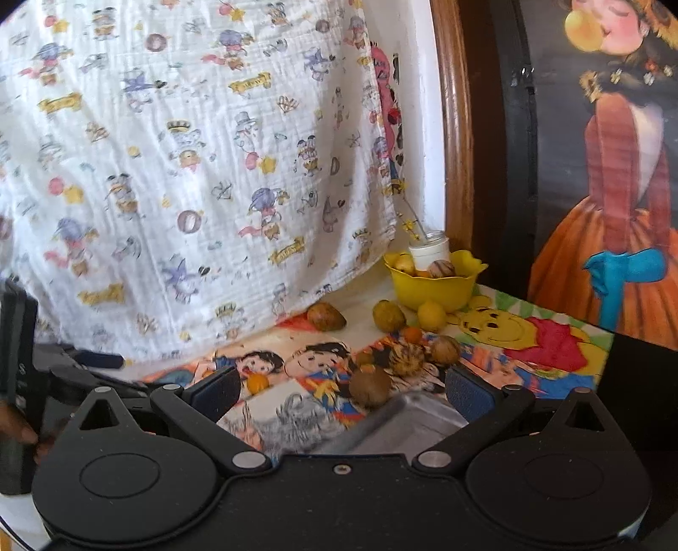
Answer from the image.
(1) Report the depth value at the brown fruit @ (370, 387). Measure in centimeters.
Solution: 39.4 cm
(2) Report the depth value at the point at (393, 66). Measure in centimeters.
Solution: 59.5 cm
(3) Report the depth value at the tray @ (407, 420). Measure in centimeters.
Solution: 37.5 cm
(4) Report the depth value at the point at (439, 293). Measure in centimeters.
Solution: 58.5 cm
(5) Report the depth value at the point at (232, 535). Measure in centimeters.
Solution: 3.6 cm
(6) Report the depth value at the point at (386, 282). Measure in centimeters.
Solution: 75.9 cm
